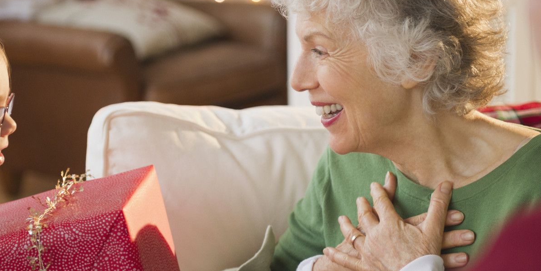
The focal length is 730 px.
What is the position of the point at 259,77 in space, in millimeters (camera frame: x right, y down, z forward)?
(-51, -269, 3448)

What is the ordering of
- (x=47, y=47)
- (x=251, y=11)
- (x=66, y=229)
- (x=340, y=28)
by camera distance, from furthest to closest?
(x=251, y=11) > (x=47, y=47) > (x=340, y=28) > (x=66, y=229)

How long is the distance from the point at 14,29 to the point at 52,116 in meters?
0.41

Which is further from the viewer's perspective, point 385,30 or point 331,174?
point 331,174

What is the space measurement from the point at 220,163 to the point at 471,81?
537mm

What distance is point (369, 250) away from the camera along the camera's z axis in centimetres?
121

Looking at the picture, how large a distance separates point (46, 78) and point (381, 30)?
7.56 feet

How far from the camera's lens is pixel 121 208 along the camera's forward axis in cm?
105

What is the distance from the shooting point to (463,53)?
4.12 ft

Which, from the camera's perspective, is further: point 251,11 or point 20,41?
point 251,11

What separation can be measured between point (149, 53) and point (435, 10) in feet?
7.35

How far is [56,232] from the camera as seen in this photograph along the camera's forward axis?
1.04 meters

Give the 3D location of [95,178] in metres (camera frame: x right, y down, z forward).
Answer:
(-0.32, 0.08, 1.32)

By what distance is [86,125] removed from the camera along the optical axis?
3163 millimetres

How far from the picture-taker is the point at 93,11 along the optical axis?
3.43 m

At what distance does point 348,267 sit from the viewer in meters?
1.23

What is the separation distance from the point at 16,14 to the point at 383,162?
2516 mm

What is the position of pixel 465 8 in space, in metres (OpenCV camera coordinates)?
(0.32, -0.21, 1.22)

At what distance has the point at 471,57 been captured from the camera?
4.14ft

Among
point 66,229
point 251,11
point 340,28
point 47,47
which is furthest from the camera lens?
point 251,11

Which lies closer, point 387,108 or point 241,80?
point 387,108

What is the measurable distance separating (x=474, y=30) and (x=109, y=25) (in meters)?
2.34

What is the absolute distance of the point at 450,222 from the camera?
1203 mm
